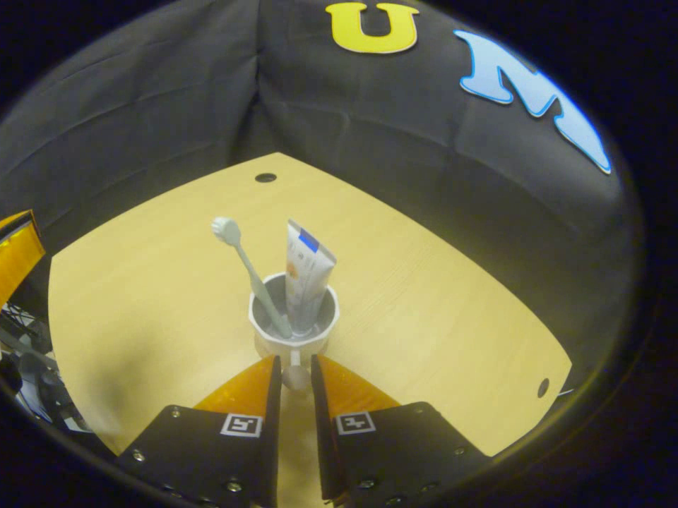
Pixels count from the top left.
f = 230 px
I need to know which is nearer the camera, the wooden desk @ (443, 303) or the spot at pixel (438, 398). The spot at pixel (438, 398)
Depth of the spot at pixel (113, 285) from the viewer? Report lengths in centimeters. About 21.7 centimeters
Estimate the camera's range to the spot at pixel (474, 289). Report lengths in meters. About 0.357 meters
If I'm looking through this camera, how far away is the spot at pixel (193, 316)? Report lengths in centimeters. About 23.1 centimeters
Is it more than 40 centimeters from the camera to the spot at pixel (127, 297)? No
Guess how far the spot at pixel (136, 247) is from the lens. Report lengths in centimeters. About 27.4 centimeters
